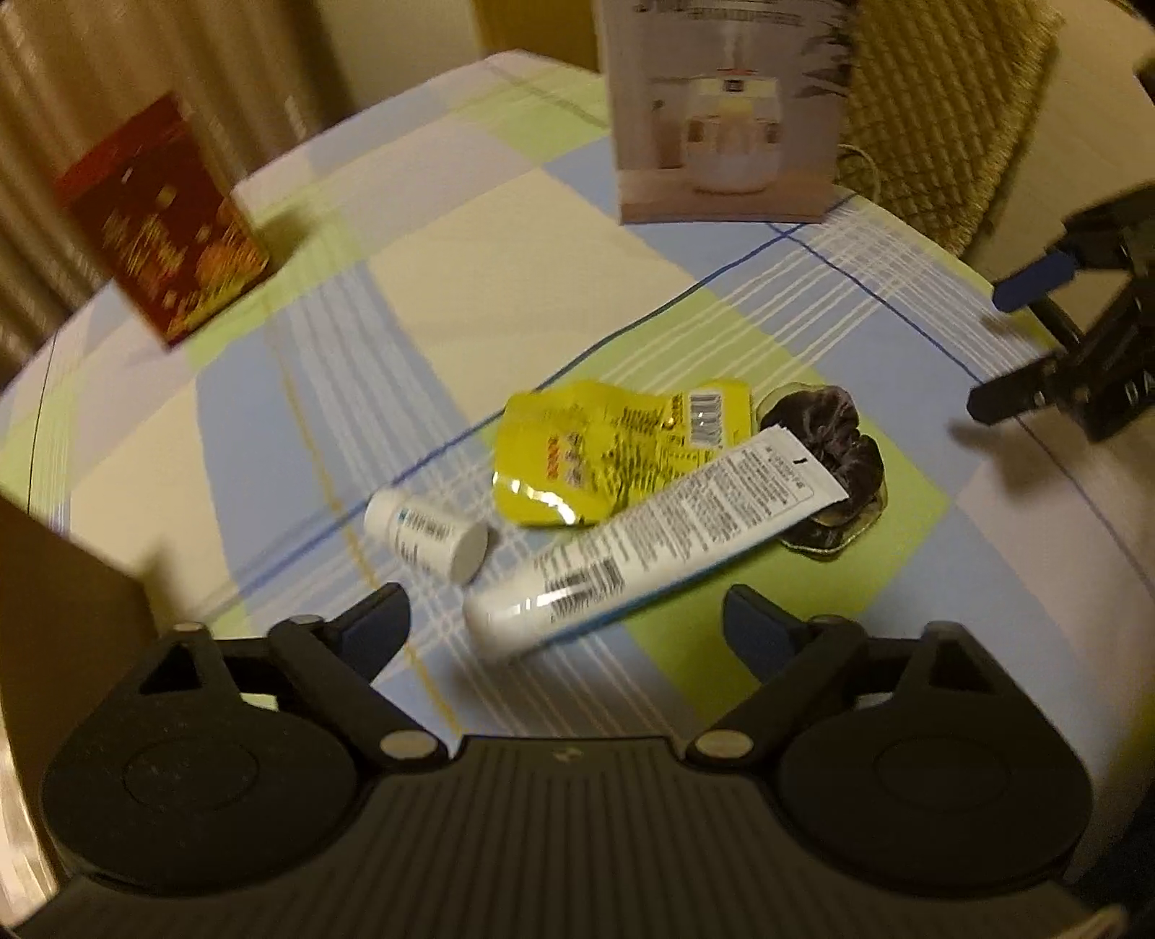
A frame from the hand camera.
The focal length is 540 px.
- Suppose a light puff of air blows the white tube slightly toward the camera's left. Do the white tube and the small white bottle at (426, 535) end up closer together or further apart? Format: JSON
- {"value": "closer together"}
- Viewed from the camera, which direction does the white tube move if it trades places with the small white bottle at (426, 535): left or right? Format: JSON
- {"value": "left"}
